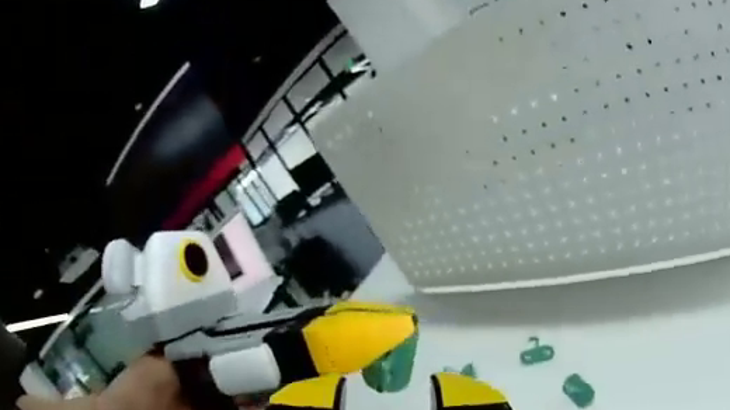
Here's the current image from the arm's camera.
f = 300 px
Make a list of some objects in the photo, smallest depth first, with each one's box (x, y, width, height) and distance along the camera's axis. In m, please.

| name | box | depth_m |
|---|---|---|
| green plastic object | [362, 334, 56, 59] | 0.131 |
| green plastic object | [563, 373, 32, 36] | 0.229 |
| green plastic object | [519, 337, 36, 28] | 0.306 |

